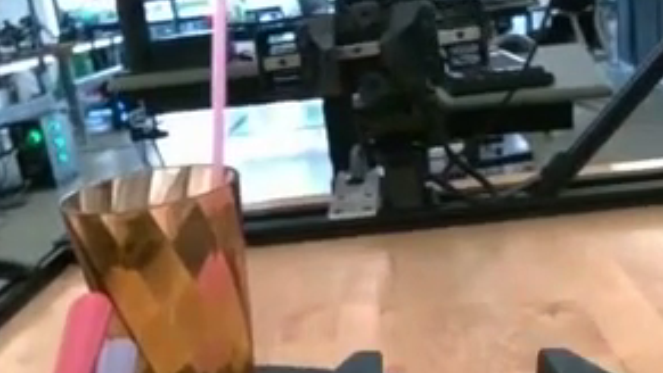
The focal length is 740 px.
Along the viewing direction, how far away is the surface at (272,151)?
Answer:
The surface at (272,151) has a depth from the camera of 380.7 cm.
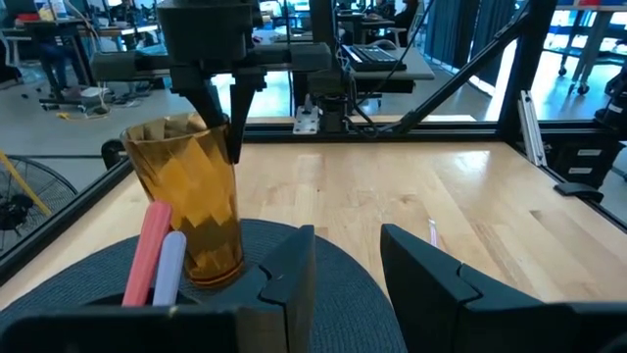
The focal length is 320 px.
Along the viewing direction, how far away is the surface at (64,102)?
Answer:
The surface at (64,102) has a depth from the camera of 361.5 cm.
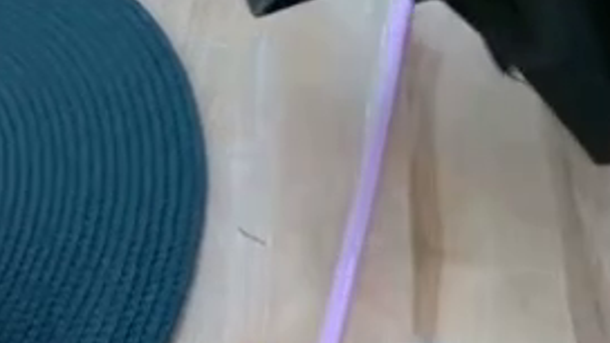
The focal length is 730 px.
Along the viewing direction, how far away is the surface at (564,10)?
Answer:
The surface at (564,10) has a depth from the camera of 21.0 cm.
